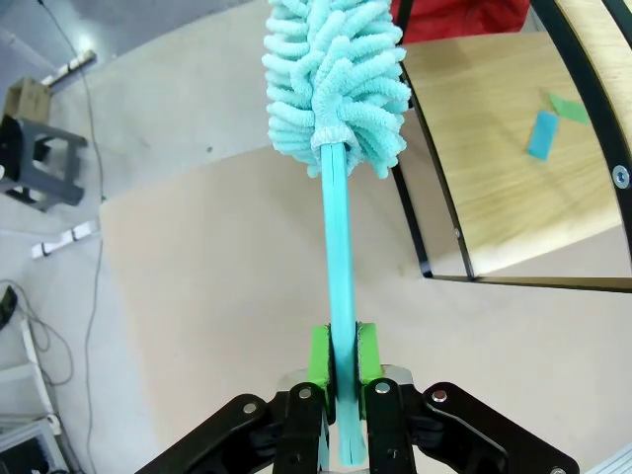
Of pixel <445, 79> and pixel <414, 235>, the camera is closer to pixel <445, 79>.
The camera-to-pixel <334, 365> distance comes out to 132 millimetres.
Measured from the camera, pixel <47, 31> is 1474 millimetres away.
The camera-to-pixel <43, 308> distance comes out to 1349 millimetres.
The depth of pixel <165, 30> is 1467 millimetres.
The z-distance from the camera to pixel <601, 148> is 90 millimetres.
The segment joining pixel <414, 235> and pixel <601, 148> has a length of 322 millimetres.
